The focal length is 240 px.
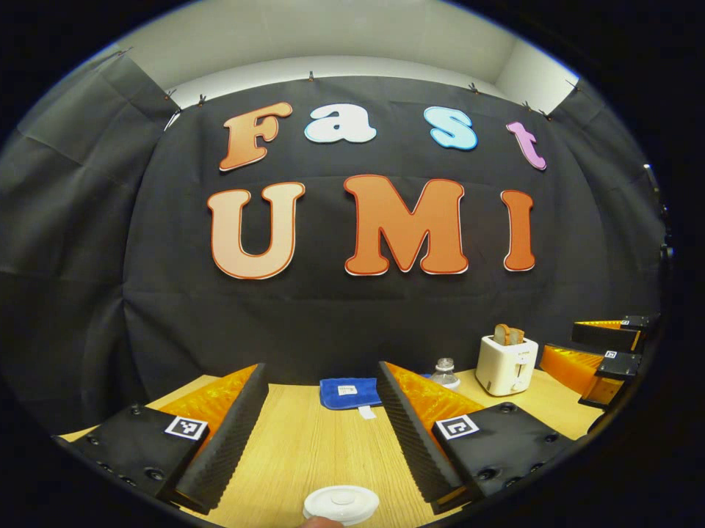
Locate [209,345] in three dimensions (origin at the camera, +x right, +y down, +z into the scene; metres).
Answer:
(-0.436, 0.290, 0.592)

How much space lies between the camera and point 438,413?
0.08 meters

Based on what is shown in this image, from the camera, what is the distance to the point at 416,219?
2.034 ft

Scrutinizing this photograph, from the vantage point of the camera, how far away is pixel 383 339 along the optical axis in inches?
24.62

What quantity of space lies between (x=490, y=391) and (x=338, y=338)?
1.543ft

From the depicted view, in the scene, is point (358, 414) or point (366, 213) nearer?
point (358, 414)

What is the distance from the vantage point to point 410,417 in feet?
0.27

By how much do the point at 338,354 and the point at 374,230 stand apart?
410 mm

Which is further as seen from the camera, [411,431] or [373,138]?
[373,138]

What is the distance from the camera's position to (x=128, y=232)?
1.687 feet

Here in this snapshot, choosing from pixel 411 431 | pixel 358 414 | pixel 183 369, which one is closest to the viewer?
pixel 411 431

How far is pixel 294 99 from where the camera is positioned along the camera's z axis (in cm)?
67.9

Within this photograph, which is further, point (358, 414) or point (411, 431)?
point (358, 414)

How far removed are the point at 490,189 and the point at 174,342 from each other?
114.2 centimetres

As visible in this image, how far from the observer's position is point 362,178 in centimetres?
63.6

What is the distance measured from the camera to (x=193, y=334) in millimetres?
581

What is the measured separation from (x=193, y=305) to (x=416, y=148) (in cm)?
90.6

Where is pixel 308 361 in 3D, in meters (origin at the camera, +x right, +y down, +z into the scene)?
(-0.121, 0.327, 0.632)

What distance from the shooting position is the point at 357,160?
0.66 metres

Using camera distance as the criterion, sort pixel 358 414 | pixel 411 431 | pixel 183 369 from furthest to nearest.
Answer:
pixel 183 369
pixel 358 414
pixel 411 431

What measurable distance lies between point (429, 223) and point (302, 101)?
697mm

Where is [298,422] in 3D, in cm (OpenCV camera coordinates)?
(-10.8, 41.3, 41.4)

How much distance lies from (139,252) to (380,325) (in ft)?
2.64
